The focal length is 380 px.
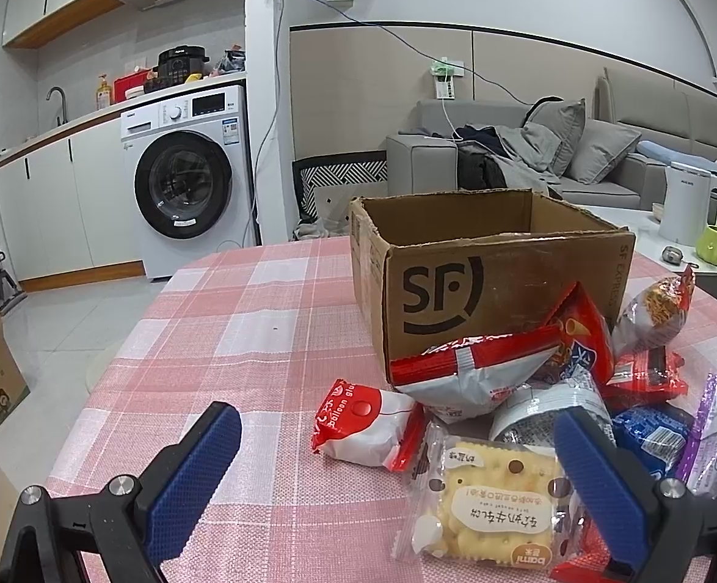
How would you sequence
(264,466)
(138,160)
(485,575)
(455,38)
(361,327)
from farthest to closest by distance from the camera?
(455,38), (138,160), (361,327), (264,466), (485,575)

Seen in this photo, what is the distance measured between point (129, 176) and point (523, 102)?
102.66 inches

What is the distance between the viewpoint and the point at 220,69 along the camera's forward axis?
1825 mm

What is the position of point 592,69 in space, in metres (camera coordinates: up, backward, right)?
(1.729, -2.096, 1.741)

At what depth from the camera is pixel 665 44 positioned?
1.92m

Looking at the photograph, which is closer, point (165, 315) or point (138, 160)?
point (165, 315)

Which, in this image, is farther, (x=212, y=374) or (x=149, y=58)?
(x=149, y=58)

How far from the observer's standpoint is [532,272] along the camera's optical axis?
28.3cm

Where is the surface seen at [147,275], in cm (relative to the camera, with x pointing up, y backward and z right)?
(10.8, -217.2, -137.8)

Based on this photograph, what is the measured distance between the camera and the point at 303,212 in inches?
102.65

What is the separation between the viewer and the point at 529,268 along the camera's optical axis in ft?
0.92

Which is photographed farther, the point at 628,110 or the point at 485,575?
the point at 628,110

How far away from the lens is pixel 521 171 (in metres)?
1.72

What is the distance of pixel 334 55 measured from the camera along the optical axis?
213.2cm

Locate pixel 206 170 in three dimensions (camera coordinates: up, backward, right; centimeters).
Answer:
(68.4, -194.2, -87.7)

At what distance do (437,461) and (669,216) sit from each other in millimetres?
1337

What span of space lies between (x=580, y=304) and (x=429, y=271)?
0.13 meters

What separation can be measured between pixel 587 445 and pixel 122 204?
2.42 meters

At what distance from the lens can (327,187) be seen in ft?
8.34

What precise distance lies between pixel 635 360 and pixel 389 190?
2275 millimetres

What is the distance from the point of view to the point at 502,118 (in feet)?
7.33

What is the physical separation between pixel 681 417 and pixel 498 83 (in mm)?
2640

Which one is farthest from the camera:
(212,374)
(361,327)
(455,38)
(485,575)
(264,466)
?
(455,38)
